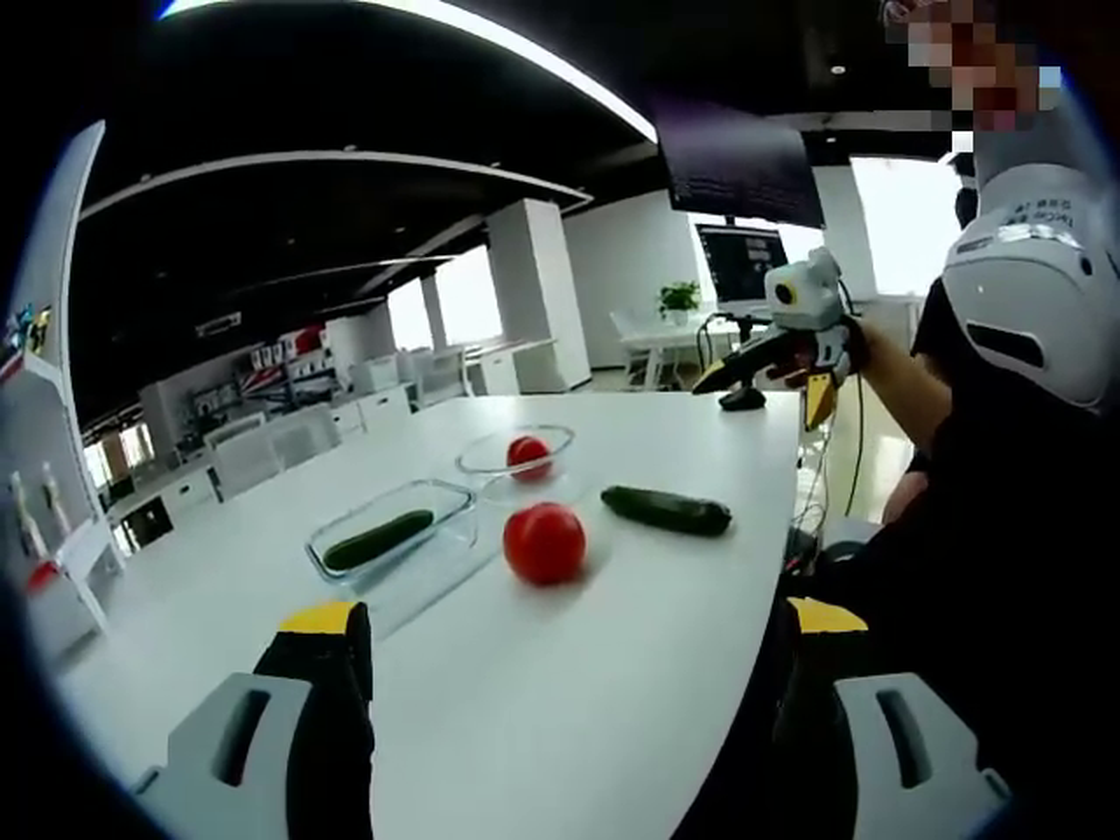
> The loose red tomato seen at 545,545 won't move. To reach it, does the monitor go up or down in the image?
Down
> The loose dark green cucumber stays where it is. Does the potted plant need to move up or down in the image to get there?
Down
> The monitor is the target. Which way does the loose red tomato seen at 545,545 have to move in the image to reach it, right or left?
Right
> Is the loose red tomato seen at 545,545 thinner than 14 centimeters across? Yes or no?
Yes
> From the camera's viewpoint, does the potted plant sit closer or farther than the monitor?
Farther
